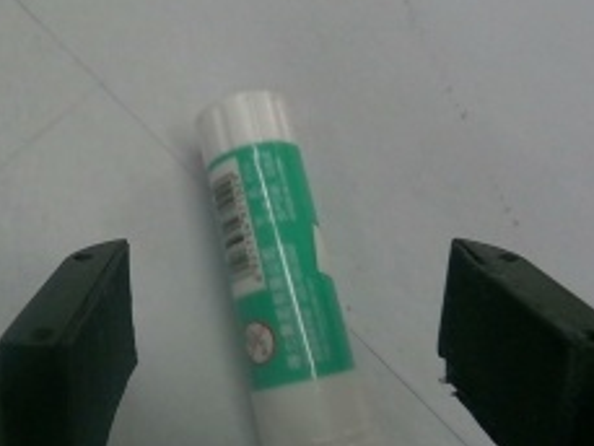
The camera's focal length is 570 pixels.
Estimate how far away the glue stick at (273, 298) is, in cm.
13.5
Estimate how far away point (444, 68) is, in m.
0.170
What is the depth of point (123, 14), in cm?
17.2
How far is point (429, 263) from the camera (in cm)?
15.7
